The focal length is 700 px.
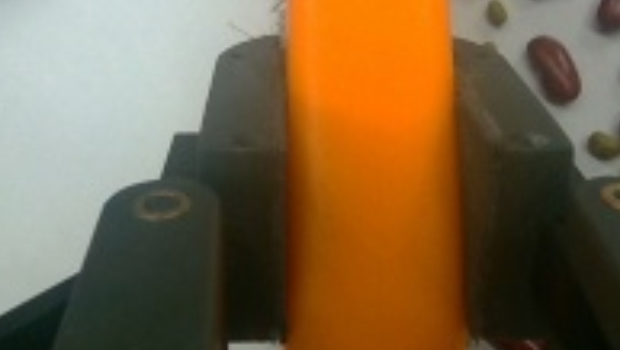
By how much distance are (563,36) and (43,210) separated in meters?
0.133

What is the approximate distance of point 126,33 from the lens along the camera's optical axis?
0.185 metres

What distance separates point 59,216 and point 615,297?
0.146 metres

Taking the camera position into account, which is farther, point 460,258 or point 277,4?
point 277,4

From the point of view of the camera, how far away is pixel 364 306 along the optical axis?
0.271ft

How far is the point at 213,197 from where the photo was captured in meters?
0.074

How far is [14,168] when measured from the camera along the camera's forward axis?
18.5 cm

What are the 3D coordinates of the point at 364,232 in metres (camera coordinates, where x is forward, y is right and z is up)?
(0.083, 0.006, -0.007)

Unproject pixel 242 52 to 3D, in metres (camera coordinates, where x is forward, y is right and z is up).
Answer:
(0.101, -0.010, 0.018)

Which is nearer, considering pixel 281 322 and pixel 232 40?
pixel 281 322

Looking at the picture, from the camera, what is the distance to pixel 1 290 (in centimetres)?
17.8

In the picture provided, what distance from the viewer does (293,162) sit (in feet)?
0.275

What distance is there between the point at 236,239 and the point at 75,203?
0.368 ft

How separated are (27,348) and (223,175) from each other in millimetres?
25

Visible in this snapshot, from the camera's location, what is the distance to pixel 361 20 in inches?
3.06

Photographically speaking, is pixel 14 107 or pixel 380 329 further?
pixel 14 107

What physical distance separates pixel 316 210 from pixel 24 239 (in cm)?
12.1

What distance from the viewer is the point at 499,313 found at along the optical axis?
8.3 centimetres

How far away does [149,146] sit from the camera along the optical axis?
175mm

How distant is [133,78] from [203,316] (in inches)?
5.26

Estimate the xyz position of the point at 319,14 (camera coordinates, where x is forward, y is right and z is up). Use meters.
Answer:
(0.078, 0.001, 0.018)
